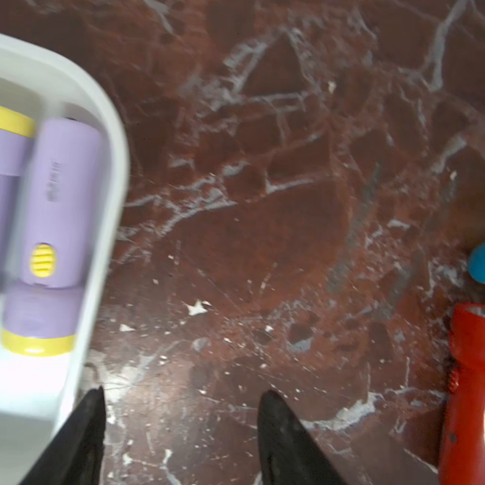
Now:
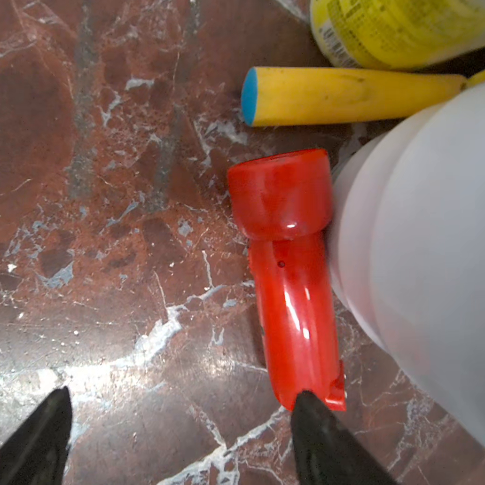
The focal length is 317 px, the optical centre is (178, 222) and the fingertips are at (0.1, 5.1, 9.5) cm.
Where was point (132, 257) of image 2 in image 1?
[355, 346]
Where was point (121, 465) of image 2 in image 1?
out of view
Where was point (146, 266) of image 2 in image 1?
[363, 356]
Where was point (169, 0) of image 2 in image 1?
[436, 173]
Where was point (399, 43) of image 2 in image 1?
out of view
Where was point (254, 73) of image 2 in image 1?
out of view
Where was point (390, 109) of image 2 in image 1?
out of view
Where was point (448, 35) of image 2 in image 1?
out of view
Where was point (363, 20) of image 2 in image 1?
out of view
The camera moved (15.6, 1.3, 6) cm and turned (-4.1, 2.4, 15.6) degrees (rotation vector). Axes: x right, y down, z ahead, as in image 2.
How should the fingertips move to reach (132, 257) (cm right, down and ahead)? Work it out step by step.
In image 1: (355, 346)
Lens distortion: small
Without the rotation = (355, 346) rotated by (4.1, -2.4, -15.6) degrees = (357, 271)
Disparity in x = 357 - 132 = 225 px
Pixels from centre = 357 - 178 = 179 px
Depth = (focal length * move right - pixels from centre * move ahead) / disparity = (317 * 15.6 - 179 * 6) / 225 = (4945.2 - 1074) / 225 = 3871.2 / 225 = 17.2 cm
Right of the camera: about -2.5 cm
Down from the camera: about 1.7 cm
From the fingertips = (right, down, depth) - fingertips = (-2.5, 1.7, 17.2) - (0.1, 5.1, 9.5) = (-2.6, -3.4, 7.7) cm
Between the fingers? no
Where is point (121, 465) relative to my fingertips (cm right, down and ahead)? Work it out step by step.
In image 1: out of view, so can't triangulate
Estimated depth: about 18.5 cm
Right of the camera: about -3.3 cm
Down from the camera: about 13.2 cm
From the fingertips = (right, down, depth) - fingertips = (-3.3, 13.2, 18.5) - (0.1, 5.1, 9.5) = (-3.4, 8.1, 9.0) cm
Between the fingers? no
